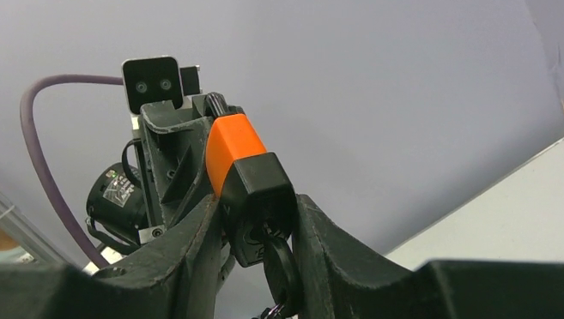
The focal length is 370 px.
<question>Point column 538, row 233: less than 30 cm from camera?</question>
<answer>No.</answer>
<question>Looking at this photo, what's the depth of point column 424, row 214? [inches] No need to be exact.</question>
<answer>34 in.</answer>
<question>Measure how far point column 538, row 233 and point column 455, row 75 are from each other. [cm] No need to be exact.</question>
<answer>33 cm.</answer>
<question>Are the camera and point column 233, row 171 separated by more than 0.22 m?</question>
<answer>No.</answer>
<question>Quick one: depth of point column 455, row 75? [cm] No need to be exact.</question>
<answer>75 cm.</answer>
